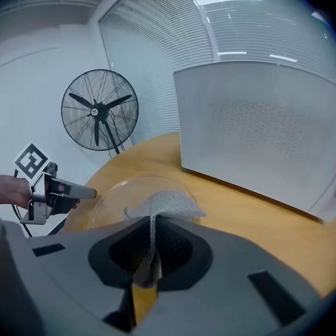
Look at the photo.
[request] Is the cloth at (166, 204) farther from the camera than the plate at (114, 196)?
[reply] no
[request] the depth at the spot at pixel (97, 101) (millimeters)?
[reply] 634 mm
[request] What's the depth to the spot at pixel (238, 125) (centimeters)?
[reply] 15 cm
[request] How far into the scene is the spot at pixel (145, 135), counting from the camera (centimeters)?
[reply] 112 cm
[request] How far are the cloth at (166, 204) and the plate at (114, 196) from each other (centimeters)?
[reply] 21 cm
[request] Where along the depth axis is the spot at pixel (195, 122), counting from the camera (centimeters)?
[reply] 20 cm
